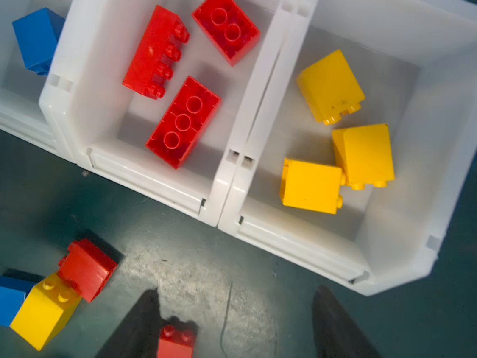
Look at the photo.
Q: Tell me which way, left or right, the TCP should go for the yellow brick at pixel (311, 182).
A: right
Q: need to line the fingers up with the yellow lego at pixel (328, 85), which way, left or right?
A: right
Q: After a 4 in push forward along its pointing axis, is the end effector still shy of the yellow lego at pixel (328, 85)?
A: yes
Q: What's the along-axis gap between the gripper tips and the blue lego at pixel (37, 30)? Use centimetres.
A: approximately 18.2 cm
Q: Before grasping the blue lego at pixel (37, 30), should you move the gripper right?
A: no
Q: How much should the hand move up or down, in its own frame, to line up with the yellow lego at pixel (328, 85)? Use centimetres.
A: up: 3.0 cm
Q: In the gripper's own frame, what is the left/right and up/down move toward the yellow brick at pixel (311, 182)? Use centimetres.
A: right: 6.3 cm, down: 3.0 cm
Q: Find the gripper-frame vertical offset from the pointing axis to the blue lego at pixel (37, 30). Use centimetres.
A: up: 6.1 cm
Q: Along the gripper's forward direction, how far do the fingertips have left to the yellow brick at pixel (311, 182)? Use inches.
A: approximately 4.5 in
